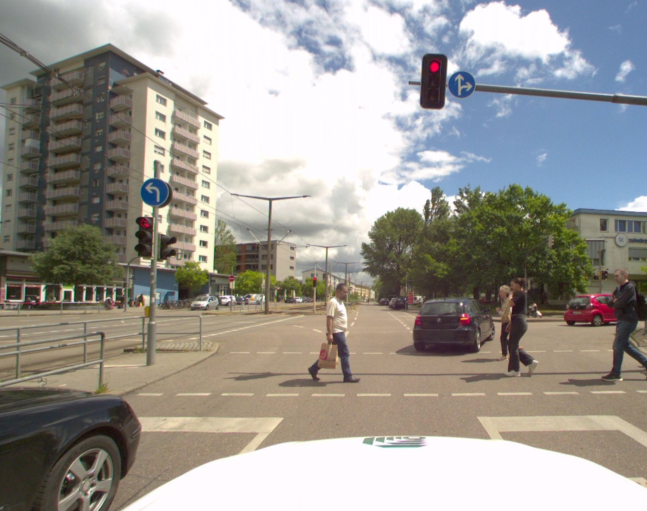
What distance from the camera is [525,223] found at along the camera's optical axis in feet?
103

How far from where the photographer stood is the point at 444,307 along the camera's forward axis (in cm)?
1071

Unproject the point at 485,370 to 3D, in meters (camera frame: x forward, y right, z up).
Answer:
(6.95, 3.17, -2.20)

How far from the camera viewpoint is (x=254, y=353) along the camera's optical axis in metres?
10.1

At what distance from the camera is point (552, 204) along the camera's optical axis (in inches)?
1222

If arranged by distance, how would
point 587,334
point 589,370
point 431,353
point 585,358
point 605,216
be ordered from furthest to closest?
1. point 605,216
2. point 587,334
3. point 431,353
4. point 585,358
5. point 589,370

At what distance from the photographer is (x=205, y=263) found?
76.2 meters

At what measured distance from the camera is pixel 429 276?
45.3m

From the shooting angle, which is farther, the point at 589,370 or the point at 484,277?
the point at 484,277

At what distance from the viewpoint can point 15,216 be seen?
79.8 metres

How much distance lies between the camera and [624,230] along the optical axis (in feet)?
120

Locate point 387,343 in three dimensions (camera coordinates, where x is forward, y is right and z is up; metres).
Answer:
(11.33, 1.99, -2.64)

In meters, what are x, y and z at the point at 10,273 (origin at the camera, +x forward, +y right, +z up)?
(50.08, -34.24, -2.38)

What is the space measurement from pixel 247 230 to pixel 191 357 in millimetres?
25127

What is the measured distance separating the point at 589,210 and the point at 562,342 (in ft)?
113

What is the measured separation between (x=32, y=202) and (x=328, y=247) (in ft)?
177

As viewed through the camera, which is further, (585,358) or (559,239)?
(559,239)

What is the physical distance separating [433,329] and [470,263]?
28765 millimetres

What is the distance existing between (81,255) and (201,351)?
4210 centimetres

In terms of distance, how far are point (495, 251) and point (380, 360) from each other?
30.4 m

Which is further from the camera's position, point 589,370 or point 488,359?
point 488,359

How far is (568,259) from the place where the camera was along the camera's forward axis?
30.6 metres

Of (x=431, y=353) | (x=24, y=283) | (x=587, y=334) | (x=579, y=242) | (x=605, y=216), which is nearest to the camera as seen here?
(x=431, y=353)
